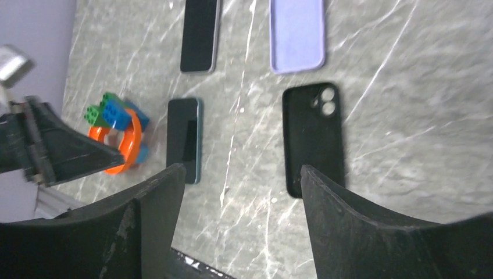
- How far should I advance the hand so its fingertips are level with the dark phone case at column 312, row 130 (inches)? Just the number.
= 5.7
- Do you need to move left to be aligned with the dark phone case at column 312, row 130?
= No.
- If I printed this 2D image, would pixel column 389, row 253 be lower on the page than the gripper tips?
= Yes.
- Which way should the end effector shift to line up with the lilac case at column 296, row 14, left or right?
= right
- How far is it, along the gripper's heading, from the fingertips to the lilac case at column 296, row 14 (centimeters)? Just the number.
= 28.2
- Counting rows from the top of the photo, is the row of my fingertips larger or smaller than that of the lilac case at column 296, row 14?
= Larger.
